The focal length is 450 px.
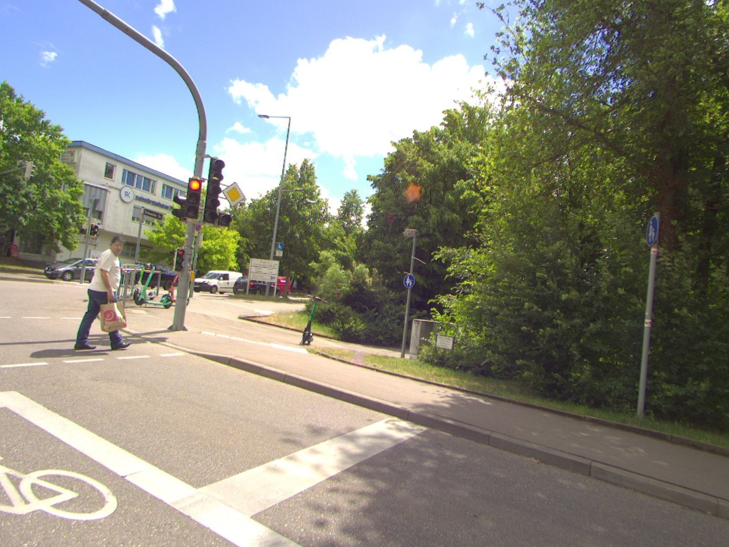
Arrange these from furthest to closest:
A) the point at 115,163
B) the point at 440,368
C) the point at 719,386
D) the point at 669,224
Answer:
the point at 115,163
the point at 440,368
the point at 669,224
the point at 719,386

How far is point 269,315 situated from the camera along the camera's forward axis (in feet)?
59.3

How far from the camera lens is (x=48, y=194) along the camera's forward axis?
3096 centimetres

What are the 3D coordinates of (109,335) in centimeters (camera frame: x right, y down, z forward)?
(-393, 92, 693)

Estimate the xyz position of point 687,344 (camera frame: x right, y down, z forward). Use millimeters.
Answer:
(5063, 1076, 6973)

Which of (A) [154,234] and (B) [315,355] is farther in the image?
(A) [154,234]

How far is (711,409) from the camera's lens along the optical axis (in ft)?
23.0

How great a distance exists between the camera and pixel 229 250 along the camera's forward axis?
45.4m

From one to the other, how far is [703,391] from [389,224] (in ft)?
60.7

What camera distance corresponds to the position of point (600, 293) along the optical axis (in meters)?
7.89

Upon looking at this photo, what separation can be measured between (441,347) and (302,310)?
33.3 ft

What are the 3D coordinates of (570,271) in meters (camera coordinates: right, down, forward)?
(3.49, -0.02, 7.58)

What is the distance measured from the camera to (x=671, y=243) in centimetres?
871

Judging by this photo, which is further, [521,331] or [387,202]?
[387,202]

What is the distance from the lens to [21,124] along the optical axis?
29.4m

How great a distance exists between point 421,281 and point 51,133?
28.6m

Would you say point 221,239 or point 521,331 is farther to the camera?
point 221,239

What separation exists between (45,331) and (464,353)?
369 inches

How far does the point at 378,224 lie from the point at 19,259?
34744 millimetres

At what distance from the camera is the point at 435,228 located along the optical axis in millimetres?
21850

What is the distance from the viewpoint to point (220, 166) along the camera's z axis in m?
9.70

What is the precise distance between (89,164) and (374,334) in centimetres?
3278

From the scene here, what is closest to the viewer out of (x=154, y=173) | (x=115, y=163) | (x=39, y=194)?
(x=39, y=194)
